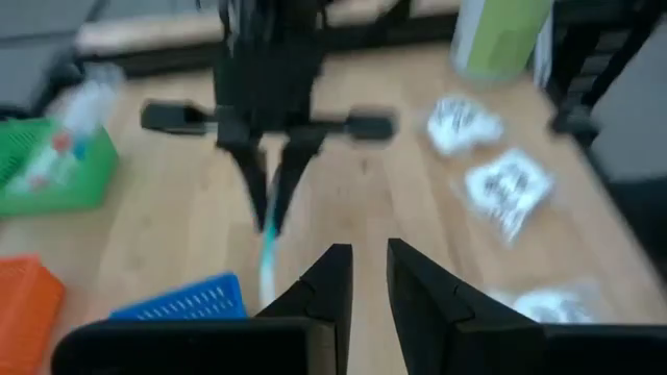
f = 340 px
[INFO] larger camera distance the point at x=286, y=111 or the point at x=88, y=43: The point at x=88, y=43.
[INFO] the point at x=356, y=285 camera distance: 329 millimetres.
[INFO] depth to the point at x=2, y=191: 356 millimetres.
[INFO] the point at x=254, y=239 range from camera: 365 millimetres.
[INFO] the point at x=541, y=119 depth estimate: 425 millimetres.
[INFO] the point at x=32, y=109 z-depth: 469 millimetres.
[INFO] direct distance the point at x=356, y=285–the point at x=286, y=111: 184 millimetres.
